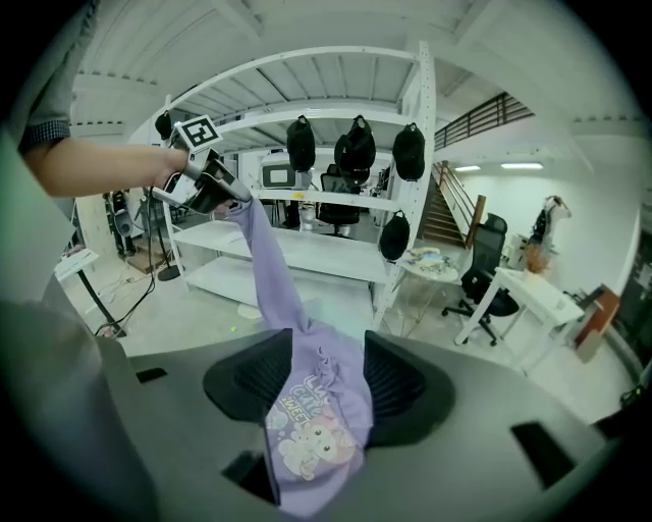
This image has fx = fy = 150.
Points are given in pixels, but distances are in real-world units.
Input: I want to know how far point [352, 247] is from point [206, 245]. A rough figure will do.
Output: approx. 118 centimeters
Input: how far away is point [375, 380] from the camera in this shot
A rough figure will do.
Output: approx. 7 centimeters
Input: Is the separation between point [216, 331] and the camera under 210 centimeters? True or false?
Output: true
